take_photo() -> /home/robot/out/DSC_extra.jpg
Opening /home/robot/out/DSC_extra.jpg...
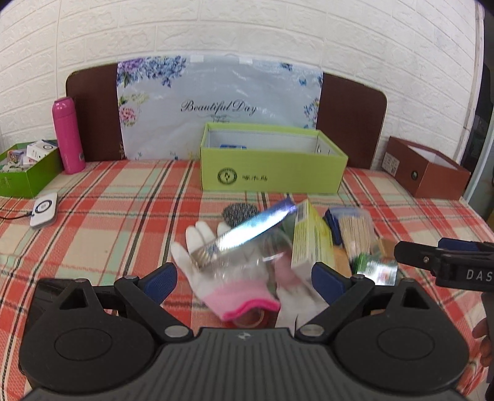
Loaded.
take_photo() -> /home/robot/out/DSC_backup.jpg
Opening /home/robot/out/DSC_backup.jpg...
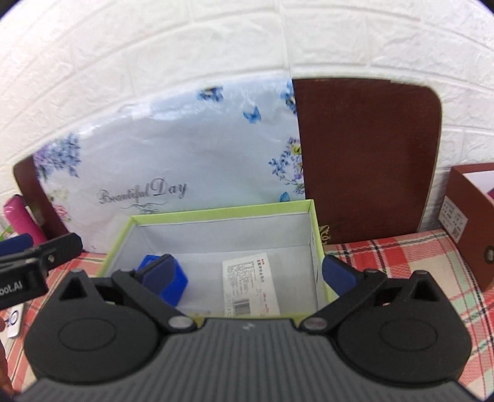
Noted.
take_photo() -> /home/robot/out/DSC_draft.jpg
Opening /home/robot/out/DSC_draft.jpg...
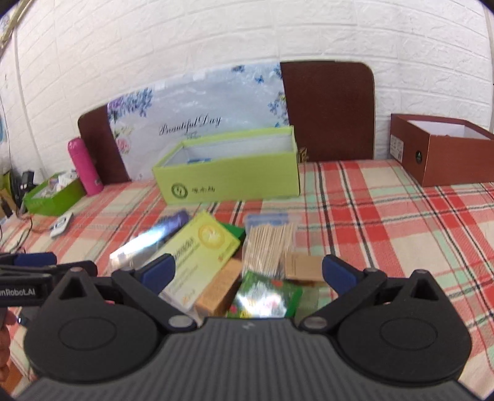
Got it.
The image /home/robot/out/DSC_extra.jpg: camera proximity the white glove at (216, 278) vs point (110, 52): The white glove at (216, 278)
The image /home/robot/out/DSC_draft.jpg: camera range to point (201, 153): 56 cm
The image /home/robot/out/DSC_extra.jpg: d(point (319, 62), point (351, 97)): 12 cm
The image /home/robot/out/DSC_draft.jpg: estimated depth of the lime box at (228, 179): 41 cm
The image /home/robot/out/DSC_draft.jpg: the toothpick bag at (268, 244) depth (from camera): 28 cm
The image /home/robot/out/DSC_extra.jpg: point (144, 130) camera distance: 50 cm
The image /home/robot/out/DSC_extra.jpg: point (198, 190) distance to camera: 43 cm
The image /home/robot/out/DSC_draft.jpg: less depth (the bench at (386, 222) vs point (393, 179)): The bench at (386, 222)
